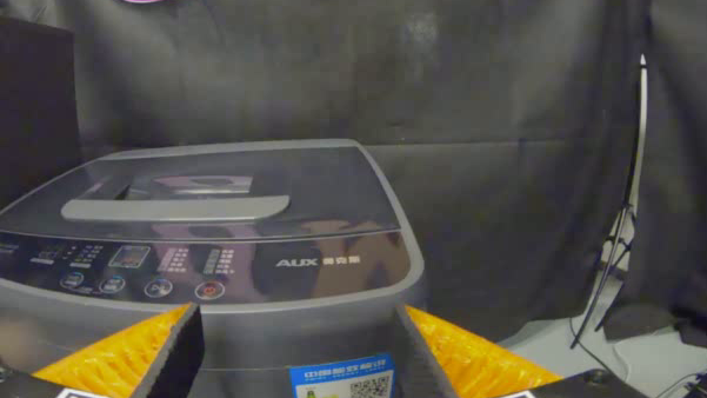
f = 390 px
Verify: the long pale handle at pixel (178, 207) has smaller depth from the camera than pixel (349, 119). yes
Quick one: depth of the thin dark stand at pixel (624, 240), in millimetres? about 968 mm
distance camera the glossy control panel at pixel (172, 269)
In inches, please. about 7.6 in
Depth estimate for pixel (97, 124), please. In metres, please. about 0.619 m
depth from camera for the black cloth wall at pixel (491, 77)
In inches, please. about 25.5 in
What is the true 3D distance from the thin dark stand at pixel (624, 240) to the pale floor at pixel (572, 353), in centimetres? about 42.8 cm
